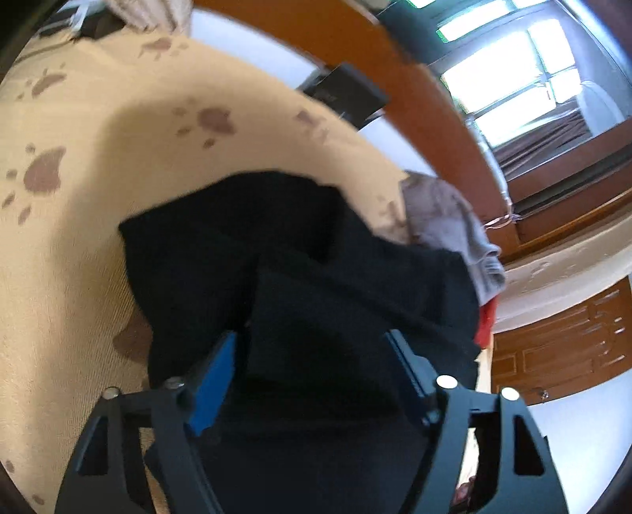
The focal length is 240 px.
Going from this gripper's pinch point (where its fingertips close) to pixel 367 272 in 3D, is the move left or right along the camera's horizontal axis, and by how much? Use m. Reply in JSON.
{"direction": "right", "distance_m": 0.046}

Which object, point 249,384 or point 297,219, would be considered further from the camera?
point 297,219

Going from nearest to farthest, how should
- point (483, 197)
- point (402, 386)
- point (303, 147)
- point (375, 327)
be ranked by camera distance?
point (402, 386), point (375, 327), point (303, 147), point (483, 197)

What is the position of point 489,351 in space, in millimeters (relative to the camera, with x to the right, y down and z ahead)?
(449, 209, 468)

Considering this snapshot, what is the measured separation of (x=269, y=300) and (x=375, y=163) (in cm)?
30.3

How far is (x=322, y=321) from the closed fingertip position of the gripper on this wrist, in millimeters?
14

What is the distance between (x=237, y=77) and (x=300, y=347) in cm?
29.6

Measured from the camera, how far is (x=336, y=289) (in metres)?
0.158

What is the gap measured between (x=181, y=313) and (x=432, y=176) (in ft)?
1.617

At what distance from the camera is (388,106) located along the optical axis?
0.306 m

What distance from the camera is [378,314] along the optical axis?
174mm

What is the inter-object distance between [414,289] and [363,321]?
92 mm

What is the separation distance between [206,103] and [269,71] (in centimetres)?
15.7

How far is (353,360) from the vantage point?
0.146m

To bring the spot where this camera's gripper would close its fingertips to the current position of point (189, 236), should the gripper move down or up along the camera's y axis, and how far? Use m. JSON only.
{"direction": "up", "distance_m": 0.052}

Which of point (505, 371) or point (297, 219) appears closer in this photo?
point (297, 219)

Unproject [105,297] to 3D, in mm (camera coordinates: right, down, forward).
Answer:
(-111, 16, 95)

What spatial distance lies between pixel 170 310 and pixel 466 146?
491mm

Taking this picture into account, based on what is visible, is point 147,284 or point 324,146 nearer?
point 147,284

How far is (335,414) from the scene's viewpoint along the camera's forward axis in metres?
0.138

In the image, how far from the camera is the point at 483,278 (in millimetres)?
329

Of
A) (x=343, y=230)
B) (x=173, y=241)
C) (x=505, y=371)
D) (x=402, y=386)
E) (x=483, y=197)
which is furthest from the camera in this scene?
(x=505, y=371)

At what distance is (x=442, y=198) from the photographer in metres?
0.388

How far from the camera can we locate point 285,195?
182 millimetres

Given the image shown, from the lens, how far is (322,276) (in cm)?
15.4

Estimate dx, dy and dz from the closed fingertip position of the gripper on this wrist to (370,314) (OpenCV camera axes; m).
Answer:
(0.043, -0.002, 0.039)

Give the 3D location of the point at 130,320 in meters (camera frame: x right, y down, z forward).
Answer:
(-0.097, 0.028, 0.102)
